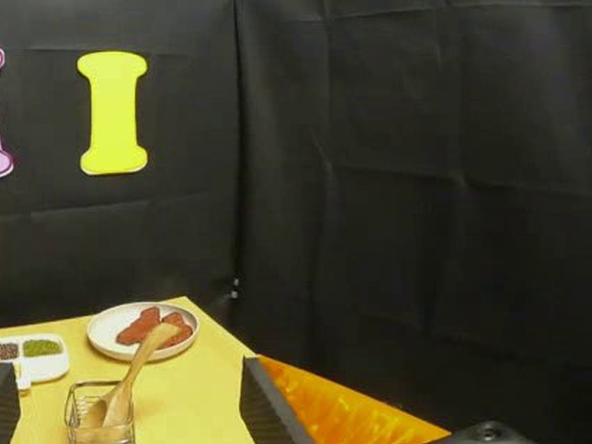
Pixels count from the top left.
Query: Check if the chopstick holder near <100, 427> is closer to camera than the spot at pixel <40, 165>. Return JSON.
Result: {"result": true}
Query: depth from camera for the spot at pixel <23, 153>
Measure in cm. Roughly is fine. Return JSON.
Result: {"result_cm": 76}
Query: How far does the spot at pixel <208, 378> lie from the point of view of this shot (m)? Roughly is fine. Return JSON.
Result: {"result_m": 0.63}
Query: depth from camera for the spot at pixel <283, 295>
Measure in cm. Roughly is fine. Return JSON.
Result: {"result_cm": 118}
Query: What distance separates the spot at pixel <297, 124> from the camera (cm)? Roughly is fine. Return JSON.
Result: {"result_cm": 107}
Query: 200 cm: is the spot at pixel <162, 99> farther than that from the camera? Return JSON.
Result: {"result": false}
